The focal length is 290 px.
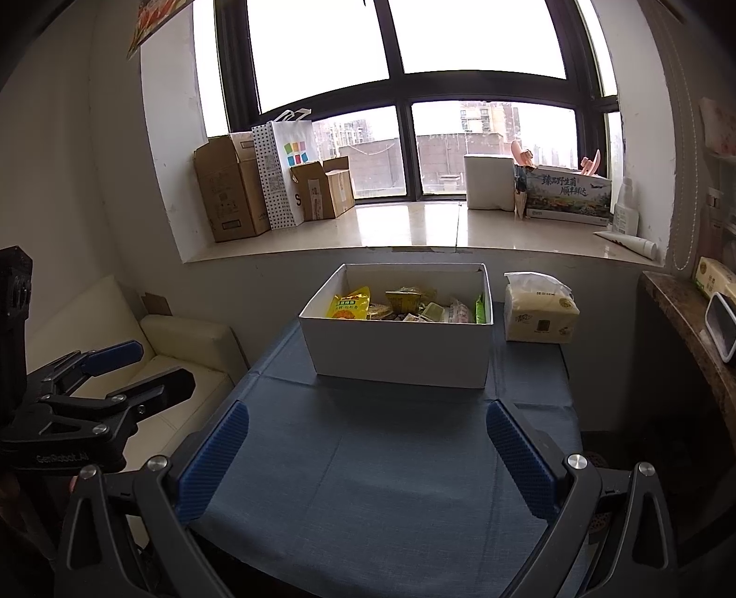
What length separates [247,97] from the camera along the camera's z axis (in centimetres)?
104.2

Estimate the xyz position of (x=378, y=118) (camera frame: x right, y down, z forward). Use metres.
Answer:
(0.043, -0.728, 0.995)

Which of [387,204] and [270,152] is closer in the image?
[270,152]

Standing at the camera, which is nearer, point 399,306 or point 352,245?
point 399,306

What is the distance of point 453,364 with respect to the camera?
0.395 metres

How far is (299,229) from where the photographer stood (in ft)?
3.034

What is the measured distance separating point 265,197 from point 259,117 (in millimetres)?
541

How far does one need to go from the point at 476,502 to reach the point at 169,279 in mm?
1215

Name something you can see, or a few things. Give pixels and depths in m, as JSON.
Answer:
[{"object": "yellow bag", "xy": [349, 304], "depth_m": 0.513}, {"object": "green packet", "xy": [480, 307], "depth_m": 0.467}, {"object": "blue cloth", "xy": [370, 463], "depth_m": 0.324}, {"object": "tissue pack", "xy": [538, 306], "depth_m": 0.440}, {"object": "white open box", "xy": [400, 348], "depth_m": 0.408}]

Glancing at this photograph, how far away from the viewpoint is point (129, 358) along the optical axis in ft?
0.575

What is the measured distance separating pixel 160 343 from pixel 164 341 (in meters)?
0.060

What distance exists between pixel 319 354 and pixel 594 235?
2.524ft

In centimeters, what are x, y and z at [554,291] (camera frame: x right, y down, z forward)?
(33.9, -1.9, 44.6)

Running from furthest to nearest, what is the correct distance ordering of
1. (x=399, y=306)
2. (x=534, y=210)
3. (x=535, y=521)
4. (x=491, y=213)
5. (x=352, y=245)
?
(x=491, y=213)
(x=534, y=210)
(x=352, y=245)
(x=399, y=306)
(x=535, y=521)

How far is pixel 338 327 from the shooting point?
1.380 ft

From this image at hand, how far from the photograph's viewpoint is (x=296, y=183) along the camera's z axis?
37.54 inches

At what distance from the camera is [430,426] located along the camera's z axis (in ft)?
1.187

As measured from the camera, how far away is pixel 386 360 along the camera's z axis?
42.7 centimetres
